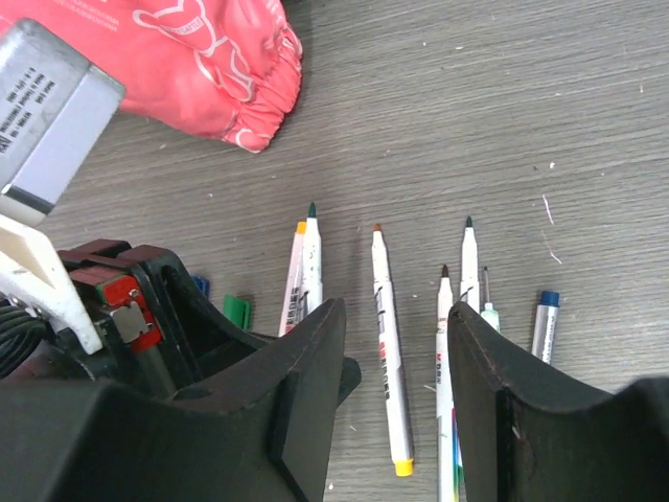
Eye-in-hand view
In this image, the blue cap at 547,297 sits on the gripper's right.
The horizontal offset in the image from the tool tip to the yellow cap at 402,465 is 0.003 meters to the right.
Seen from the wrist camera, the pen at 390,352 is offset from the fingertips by 0.003 meters to the left.
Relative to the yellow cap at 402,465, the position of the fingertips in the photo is higher.
